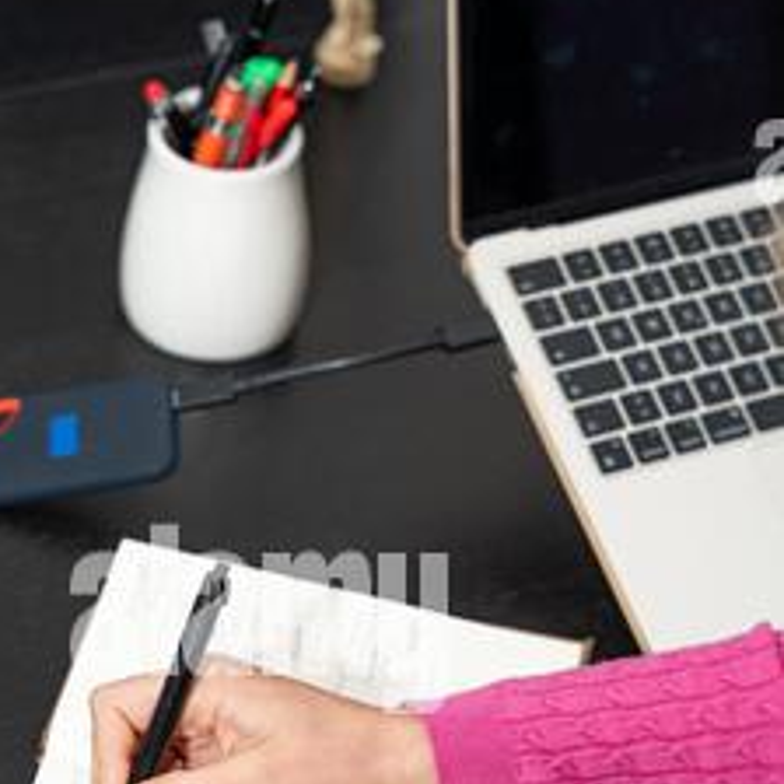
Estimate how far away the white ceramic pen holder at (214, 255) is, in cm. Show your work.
Endpoints: (160, 118), (160, 352)
Physical span ≈ 12.6 cm
Span in the image = 352 - 118 = 234 px
Focal length ≈ 2050 px
Distance = focal length * physical span / span in the image = 2050 * 12.6 / 234 = 110.4 cm
